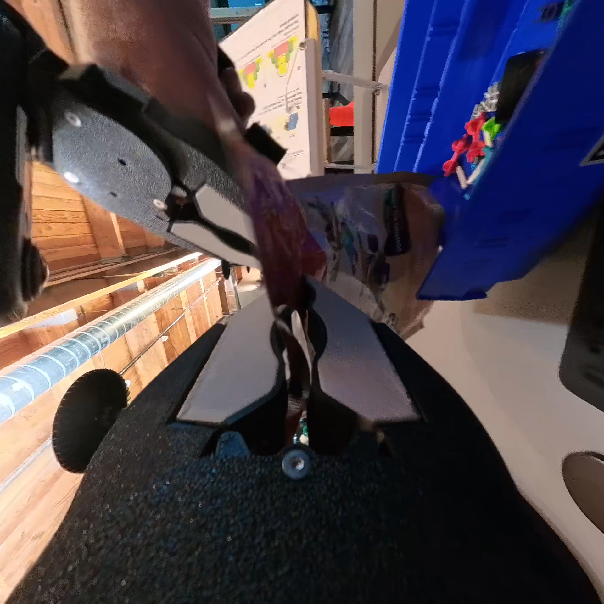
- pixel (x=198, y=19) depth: 12.7 centimeters
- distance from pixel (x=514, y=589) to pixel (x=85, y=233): 418.2 centimeters
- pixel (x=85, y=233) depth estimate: 311.1 centimeters
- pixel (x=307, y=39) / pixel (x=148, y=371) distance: 444.0 centimeters
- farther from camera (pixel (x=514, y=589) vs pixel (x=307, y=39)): pixel (x=307, y=39)
